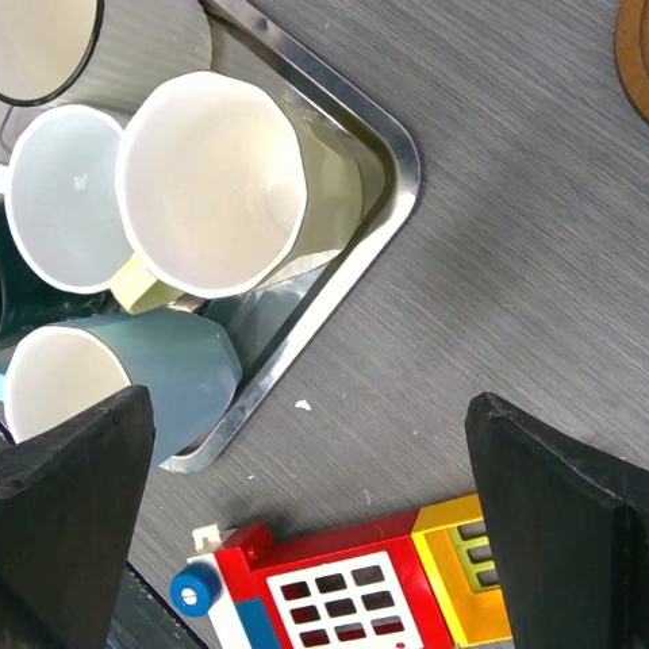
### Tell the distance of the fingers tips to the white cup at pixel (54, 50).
21.7 cm

